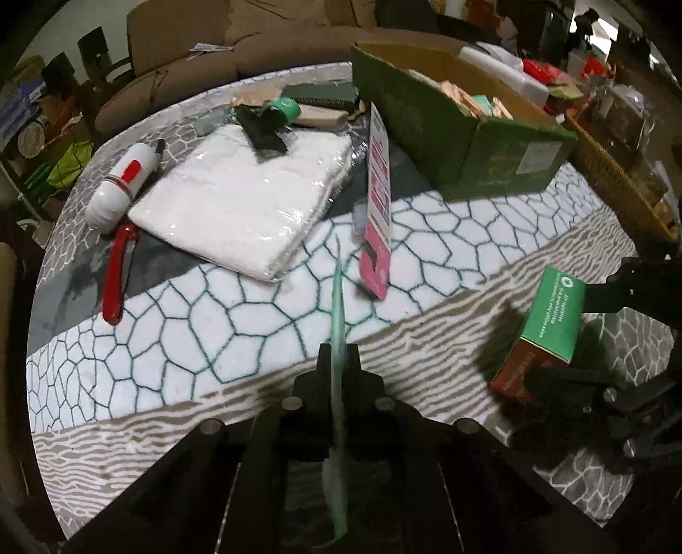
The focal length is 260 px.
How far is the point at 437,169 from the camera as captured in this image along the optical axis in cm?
20.3

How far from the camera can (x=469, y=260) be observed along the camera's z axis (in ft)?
0.60

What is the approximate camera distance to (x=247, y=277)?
17.3 cm

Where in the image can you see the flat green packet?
(338, 298)

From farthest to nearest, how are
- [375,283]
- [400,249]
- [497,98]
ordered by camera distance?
[497,98] → [400,249] → [375,283]

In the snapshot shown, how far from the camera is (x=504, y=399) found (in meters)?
0.13

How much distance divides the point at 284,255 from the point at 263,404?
0.09m

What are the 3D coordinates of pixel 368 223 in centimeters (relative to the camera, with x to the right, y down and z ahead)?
(1.6, -3.7, 15.2)

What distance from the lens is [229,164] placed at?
0.20 m

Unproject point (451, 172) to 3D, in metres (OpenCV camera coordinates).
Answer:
(0.090, -0.092, 0.187)

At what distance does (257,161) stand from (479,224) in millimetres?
198

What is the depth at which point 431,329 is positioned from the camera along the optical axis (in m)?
0.16

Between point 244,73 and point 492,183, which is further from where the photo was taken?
point 244,73

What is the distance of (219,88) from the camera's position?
0.36m

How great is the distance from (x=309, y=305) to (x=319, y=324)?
0.01m

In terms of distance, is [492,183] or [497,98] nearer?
[492,183]

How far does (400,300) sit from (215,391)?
0.425ft

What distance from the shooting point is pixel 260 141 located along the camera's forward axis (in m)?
0.19
